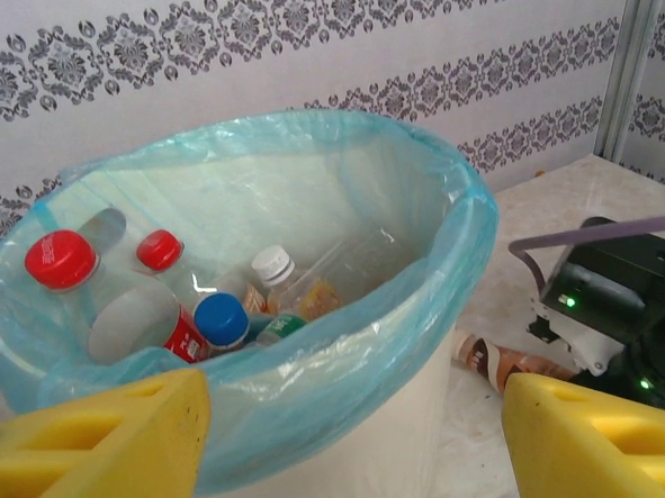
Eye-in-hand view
- Which horizontal direction in the frame leads the bin seen at x=331, y=413 to the round red cap seen at x=61, y=259?
- left
- Down or up in the picture: which way must the round red cap seen at x=61, y=259 go to end up at the bin seen at x=331, y=413?
- down
- Does a forward translation of 0.052 metres carry the gripper's fingertips past the point level with the round red cap seen at x=61, y=259?
- no
